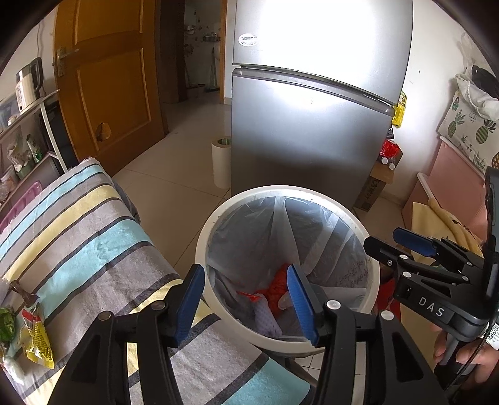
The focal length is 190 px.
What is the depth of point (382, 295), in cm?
56.5
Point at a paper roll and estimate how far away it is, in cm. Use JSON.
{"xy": [220, 146], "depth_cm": 82.7}
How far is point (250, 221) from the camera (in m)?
0.313
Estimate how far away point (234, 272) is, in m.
0.310
